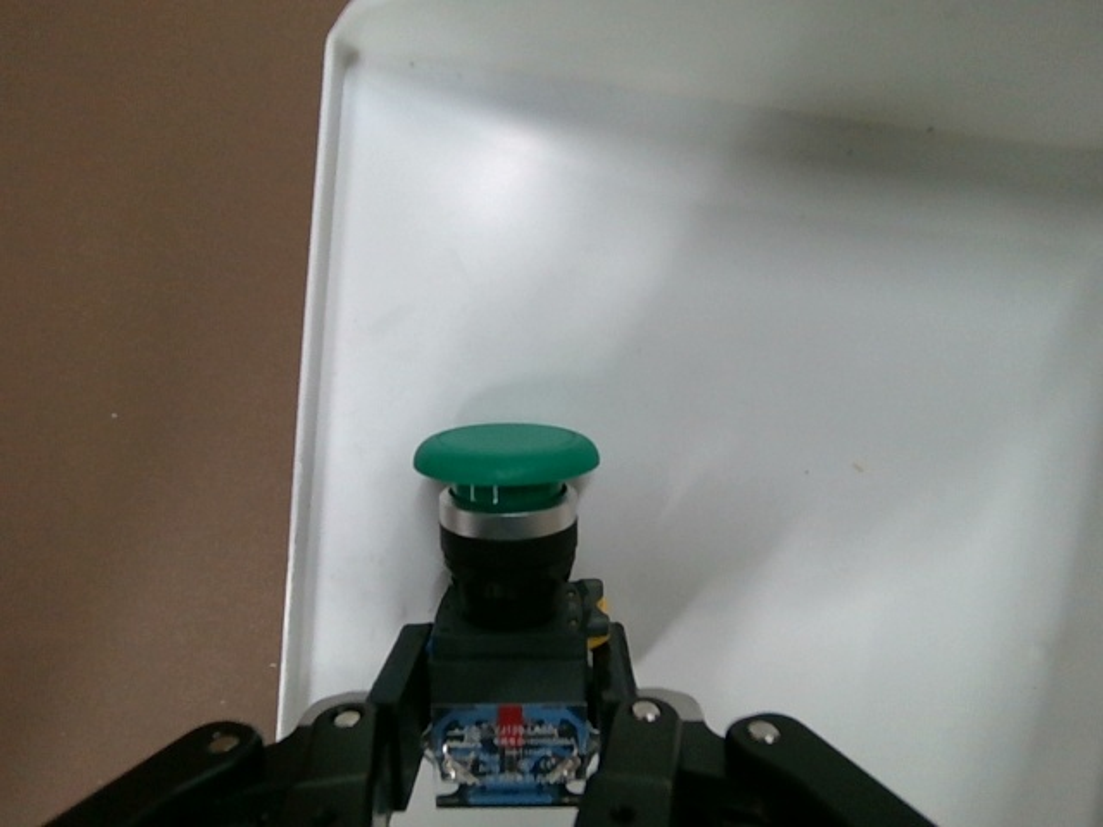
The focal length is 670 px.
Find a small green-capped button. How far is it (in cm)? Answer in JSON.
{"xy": [504, 466], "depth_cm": 12.6}
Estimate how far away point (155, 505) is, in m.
0.244
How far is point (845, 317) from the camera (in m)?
0.162
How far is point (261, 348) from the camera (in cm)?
23.8
